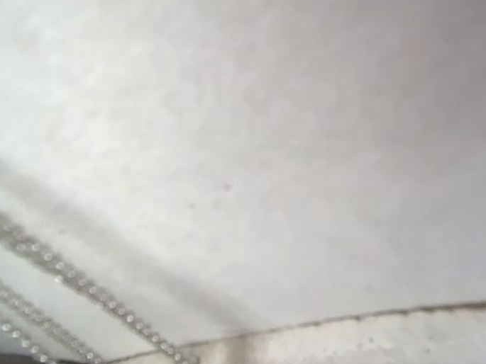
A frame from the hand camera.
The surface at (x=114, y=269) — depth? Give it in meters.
0.086
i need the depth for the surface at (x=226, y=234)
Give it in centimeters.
7.3
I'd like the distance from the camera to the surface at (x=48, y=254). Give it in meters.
0.082
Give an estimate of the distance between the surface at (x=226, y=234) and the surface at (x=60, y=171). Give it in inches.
1.0
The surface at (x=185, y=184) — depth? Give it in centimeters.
6.1
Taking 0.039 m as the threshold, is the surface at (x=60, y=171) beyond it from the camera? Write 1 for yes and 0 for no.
1
